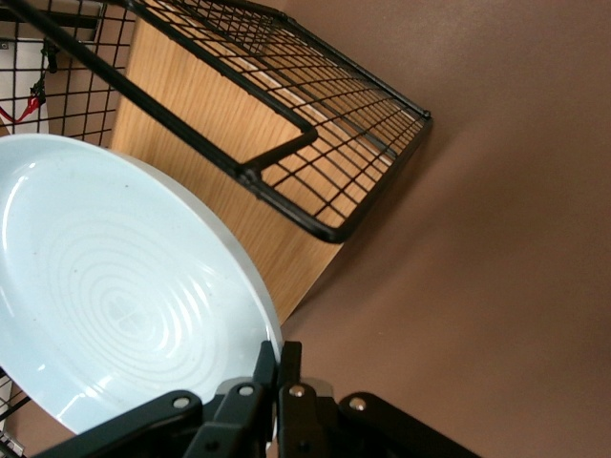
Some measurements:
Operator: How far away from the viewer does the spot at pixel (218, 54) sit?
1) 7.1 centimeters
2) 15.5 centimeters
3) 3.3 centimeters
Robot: 2)
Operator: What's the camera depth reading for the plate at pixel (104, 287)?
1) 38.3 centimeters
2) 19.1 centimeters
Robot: 2)
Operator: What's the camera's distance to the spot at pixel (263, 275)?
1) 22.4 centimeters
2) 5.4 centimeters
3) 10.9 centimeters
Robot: 1)
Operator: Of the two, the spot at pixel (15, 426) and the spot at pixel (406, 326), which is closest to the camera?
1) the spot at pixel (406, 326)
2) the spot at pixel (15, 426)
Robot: 1)
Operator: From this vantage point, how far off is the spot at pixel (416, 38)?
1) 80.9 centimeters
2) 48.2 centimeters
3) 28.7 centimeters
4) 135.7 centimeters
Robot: 3)
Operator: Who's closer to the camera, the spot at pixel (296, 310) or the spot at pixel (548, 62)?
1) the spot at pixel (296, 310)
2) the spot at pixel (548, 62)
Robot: 2)
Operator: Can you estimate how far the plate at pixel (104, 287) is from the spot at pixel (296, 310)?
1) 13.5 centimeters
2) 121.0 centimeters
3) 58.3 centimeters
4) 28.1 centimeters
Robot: 4)
